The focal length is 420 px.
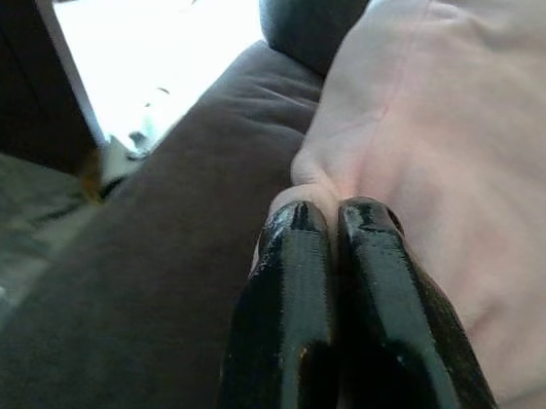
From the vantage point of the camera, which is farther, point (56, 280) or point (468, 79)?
point (56, 280)

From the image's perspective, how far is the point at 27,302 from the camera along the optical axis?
0.299 metres

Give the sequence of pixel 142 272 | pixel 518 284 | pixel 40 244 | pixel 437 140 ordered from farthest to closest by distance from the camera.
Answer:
pixel 40 244, pixel 142 272, pixel 437 140, pixel 518 284

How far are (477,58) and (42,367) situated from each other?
0.289 meters

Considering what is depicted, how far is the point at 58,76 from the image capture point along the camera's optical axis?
3.095 ft

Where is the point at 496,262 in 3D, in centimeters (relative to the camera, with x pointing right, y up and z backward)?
(5.5, -1.4, -10.0)

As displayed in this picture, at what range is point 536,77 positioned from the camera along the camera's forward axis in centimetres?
18.0

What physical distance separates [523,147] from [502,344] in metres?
0.093

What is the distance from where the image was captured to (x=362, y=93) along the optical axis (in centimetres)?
16.1

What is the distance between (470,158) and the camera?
0.434 ft

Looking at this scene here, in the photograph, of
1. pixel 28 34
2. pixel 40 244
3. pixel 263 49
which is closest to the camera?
pixel 263 49

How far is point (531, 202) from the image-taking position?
0.430 ft

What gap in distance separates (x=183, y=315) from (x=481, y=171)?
214 millimetres

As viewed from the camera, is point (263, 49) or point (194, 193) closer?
point (194, 193)

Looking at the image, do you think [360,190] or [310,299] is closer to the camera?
[310,299]

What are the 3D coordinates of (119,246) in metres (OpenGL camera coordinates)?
(-0.113, -0.030, -0.319)

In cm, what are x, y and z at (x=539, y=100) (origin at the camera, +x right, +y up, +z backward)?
(11.5, 4.5, -17.1)

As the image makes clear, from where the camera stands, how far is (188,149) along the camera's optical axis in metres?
0.408

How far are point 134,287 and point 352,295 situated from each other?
25.2cm

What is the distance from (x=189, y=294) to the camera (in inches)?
11.52

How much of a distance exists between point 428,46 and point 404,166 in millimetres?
88

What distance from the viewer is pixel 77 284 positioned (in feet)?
0.976

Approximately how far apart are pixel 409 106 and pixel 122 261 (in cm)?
23.7
